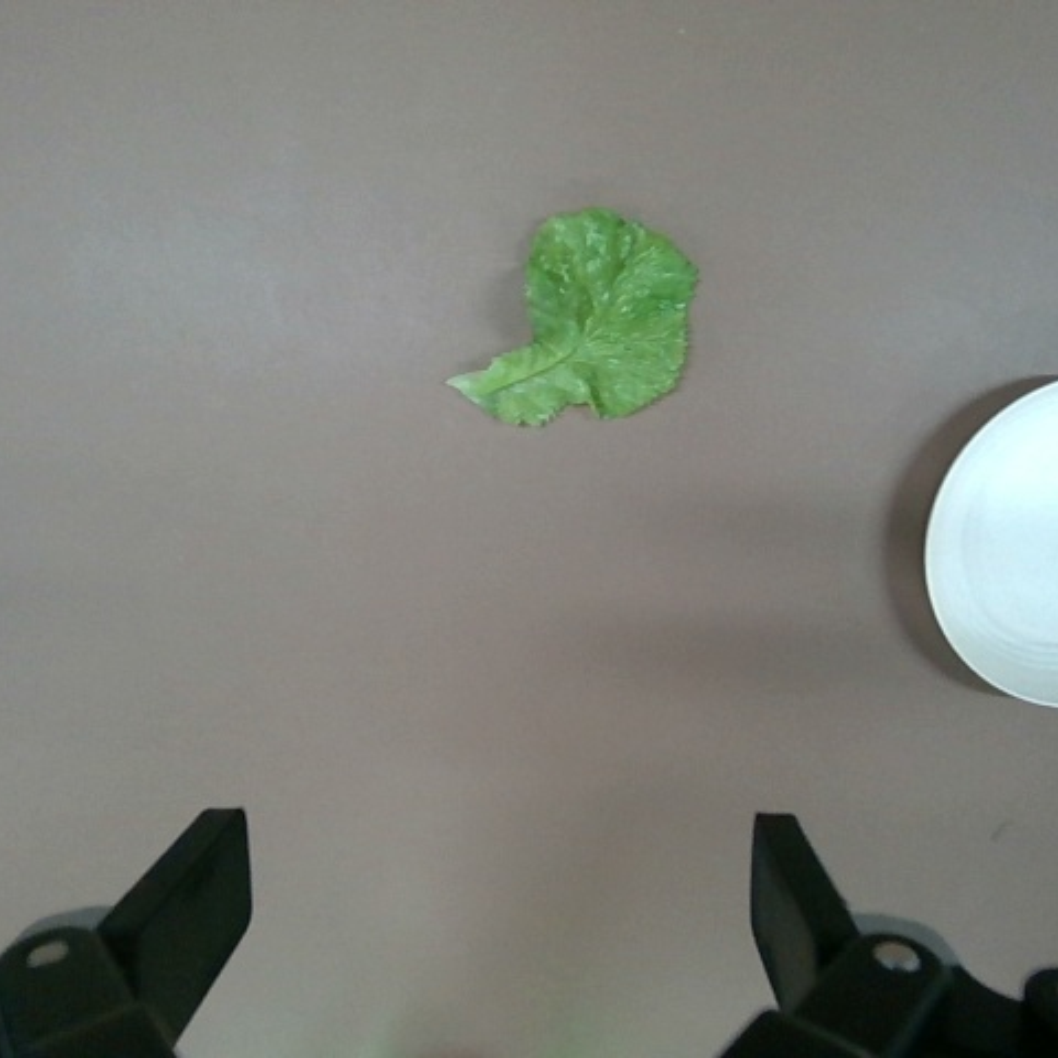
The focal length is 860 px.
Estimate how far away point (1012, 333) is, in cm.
56.0
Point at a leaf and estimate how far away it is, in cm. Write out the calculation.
Position in the image: (607, 281)
Edge pixels: (538, 423), (651, 232)
Span in pixels = sqrt((651 - 538)^2 + (423 - 232)^2) = 222 px
Actual span ≈ 14.1 cm
Depth = focal length * actual span / span in pixels = 860 * 14.1 / 222 = 54.6 cm
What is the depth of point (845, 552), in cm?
58.6
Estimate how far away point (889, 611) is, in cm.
59.4
